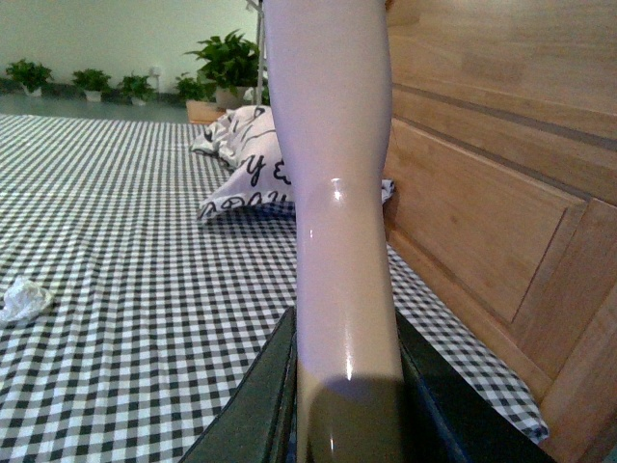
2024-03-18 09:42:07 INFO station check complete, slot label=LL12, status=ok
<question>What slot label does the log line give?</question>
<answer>LL12</answer>
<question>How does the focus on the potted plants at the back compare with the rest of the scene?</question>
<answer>The plants are far off and look a little soft, but they can still be made out.</answer>
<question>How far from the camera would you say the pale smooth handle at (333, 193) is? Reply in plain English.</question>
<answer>9.7 cm or so.</answer>
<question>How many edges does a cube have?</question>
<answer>12 edges</answer>
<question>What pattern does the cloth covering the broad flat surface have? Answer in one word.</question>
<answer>Checkered</answer>
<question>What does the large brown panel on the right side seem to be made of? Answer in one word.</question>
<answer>Wood</answer>
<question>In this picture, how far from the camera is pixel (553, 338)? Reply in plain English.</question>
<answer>Depth: 47.9 cm.</answer>
